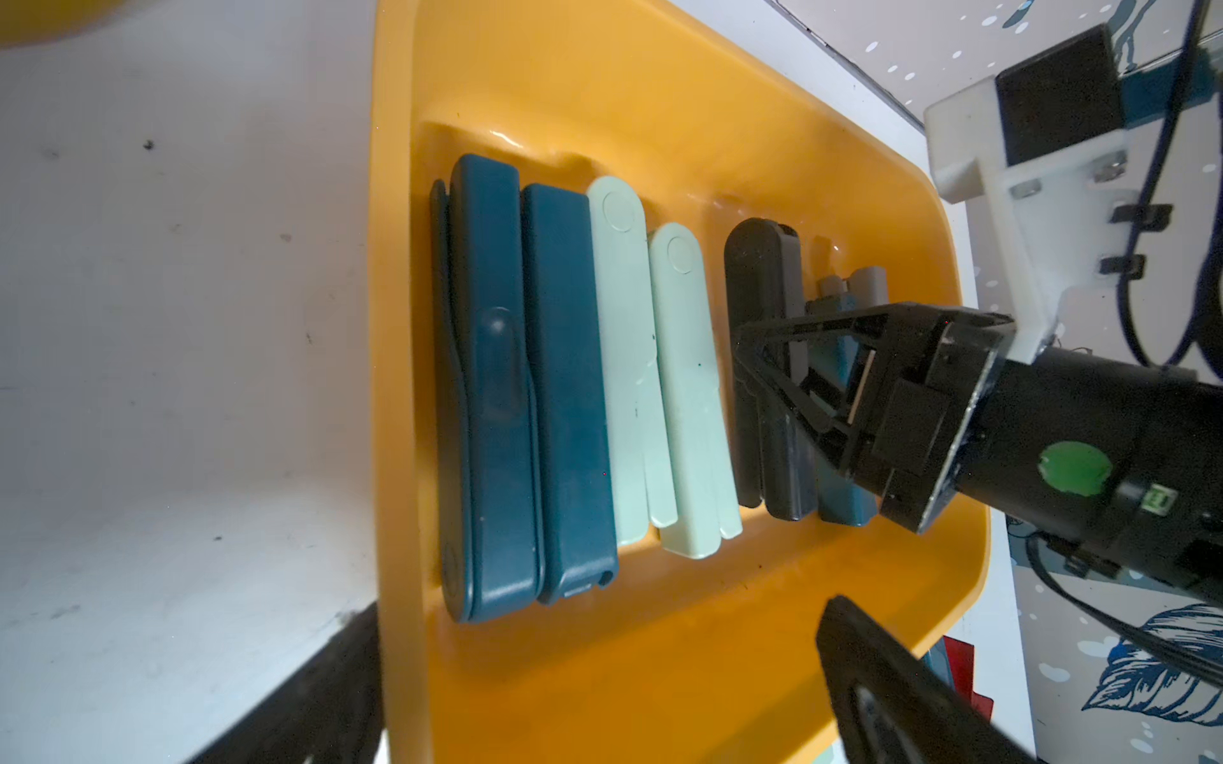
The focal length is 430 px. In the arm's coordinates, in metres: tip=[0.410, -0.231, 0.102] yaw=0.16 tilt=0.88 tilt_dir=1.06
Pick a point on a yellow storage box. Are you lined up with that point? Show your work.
Yellow storage box: at (662, 99)
Going straight down, the gripper lands at: (514, 569)
Gap right in the image ≈ 0.049 m
Gap up in the image ≈ 0.167 m
Image right, in the arm's axes = (cos(yaw), sin(yaw)) = (cos(0.16), sin(0.16)) = (0.987, 0.159)
Image up, in the arm's axes = (-sin(yaw), cos(yaw)) = (-0.159, 0.987)
Move = gap right * image right + gap up * image up = 0.049 * (0.987, 0.159) + 0.167 * (-0.159, 0.987) = (0.022, 0.173) m
Target = tip + move = (0.410, -0.231) + (0.022, 0.173) = (0.432, -0.058) m
Distance to move = sqrt(0.022^2 + 0.173^2) = 0.174 m
Lined up (within 0.02 m)? 0.174 >= 0.02, so no
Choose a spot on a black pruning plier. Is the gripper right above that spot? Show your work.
Black pruning plier: at (762, 291)
Going straight down, the gripper lands at: (514, 569)
Gap right in the image ≈ 0.129 m
Gap up in the image ≈ 0.111 m
Image right, in the arm's axes = (cos(yaw), sin(yaw)) = (cos(0.16), sin(0.16)) = (0.987, 0.159)
Image up, in the arm's axes = (-sin(yaw), cos(yaw)) = (-0.159, 0.987)
Move = gap right * image right + gap up * image up = 0.129 * (0.987, 0.159) + 0.111 * (-0.159, 0.987) = (0.110, 0.130) m
Target = tip + move = (0.410, -0.231) + (0.110, 0.130) = (0.520, -0.101) m
Distance to move = sqrt(0.110^2 + 0.130^2) = 0.170 m
Lined up (within 0.02 m)? 0.170 >= 0.02, so no
